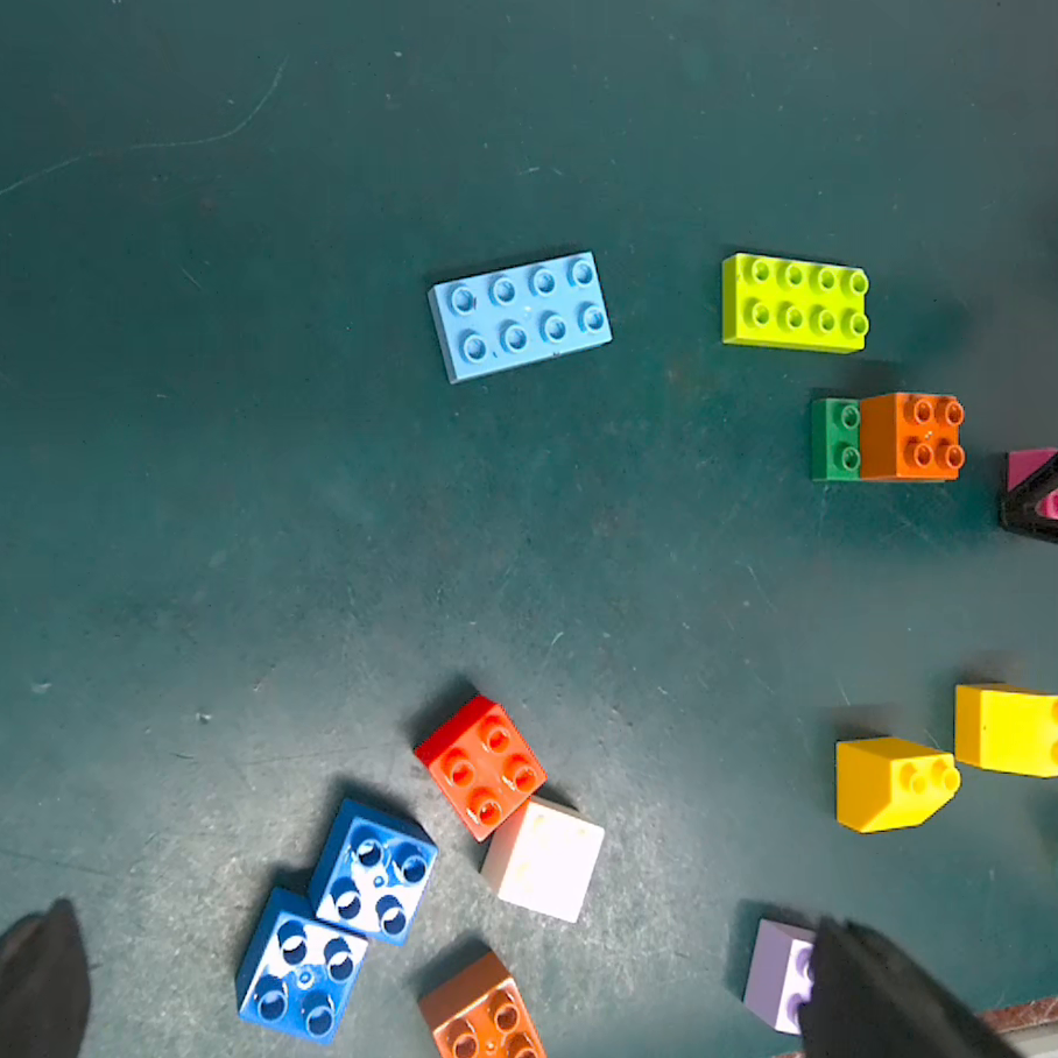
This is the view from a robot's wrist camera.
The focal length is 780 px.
I need the length of the light-blue brick at (516,317). In cm, please.

6.3

The green brick at (836,418) from the orange brick at (478,1021), distance (cm)?

25.1

